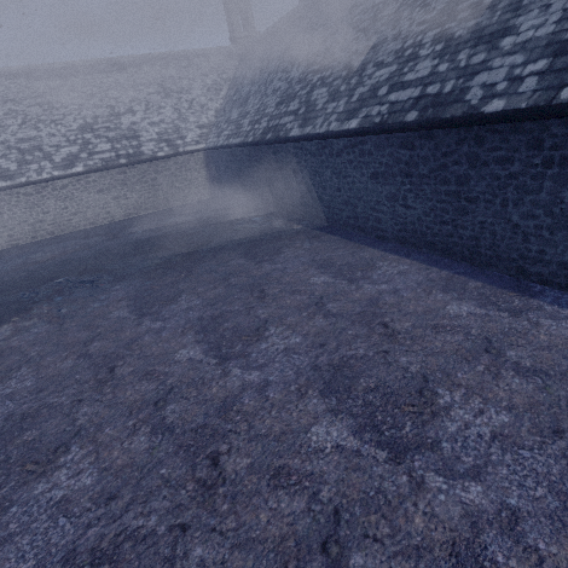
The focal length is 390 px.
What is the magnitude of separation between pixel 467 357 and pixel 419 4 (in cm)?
999

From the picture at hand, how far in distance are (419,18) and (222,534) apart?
11.7 metres

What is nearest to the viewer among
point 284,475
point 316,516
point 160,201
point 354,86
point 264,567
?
point 264,567

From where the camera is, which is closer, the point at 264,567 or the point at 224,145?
the point at 264,567

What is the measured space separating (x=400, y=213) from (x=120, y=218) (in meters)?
18.4

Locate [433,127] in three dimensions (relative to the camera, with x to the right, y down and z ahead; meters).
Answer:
(2.90, -3.01, 7.22)

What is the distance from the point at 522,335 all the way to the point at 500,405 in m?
1.56

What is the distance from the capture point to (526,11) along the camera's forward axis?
6.44m

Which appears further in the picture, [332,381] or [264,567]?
[332,381]

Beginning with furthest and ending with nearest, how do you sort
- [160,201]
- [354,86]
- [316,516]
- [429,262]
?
[160,201] > [354,86] > [429,262] > [316,516]

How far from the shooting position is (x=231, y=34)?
29107 mm

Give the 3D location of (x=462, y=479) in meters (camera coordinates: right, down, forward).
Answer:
(1.68, 1.83, 3.46)

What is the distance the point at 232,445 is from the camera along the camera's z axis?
15.1 feet

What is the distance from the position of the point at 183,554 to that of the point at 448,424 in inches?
114

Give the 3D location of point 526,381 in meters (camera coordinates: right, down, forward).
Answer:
(2.93, 1.17, 4.38)

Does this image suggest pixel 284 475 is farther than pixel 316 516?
Yes

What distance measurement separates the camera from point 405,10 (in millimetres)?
10724

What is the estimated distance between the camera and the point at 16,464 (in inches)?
205

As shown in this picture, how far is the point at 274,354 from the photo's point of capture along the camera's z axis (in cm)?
621

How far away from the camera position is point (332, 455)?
4.10 meters

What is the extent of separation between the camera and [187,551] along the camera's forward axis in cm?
353

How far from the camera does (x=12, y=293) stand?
42.4ft

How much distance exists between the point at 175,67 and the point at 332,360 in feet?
90.2
